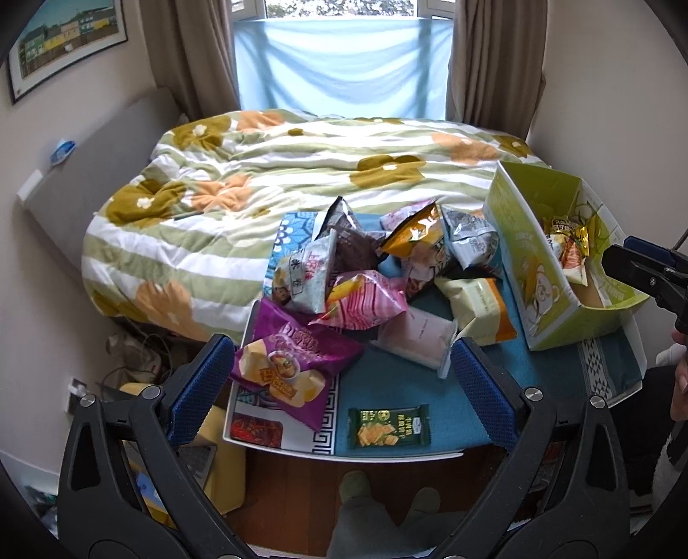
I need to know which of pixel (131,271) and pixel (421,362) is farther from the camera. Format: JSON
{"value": "pixel (131,271)"}
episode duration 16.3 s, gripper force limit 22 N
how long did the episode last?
The episode lasted 16.3 s.
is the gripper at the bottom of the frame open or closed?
It's open, with the two jaws well apart.
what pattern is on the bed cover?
It has big flowers over green and white stripes.
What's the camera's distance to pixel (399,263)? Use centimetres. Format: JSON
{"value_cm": 41.5}
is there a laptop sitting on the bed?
No, there's no laptop on the bed.
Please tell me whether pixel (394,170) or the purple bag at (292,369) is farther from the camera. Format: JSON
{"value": "pixel (394,170)"}
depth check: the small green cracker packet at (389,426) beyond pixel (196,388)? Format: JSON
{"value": true}
